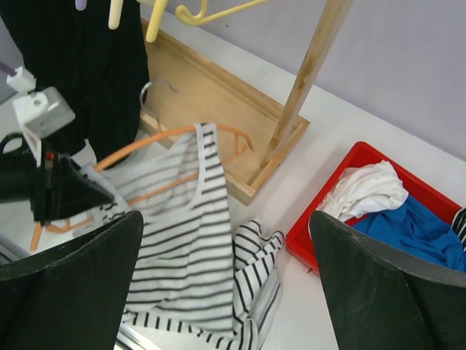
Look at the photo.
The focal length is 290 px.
how far forward must the claw go to be level with the striped fabric near <204, 284>
Roughly is fine. Spell it out.

nine centimetres

Is the striped fabric near <204, 284> right of the gripper or left of it?

left

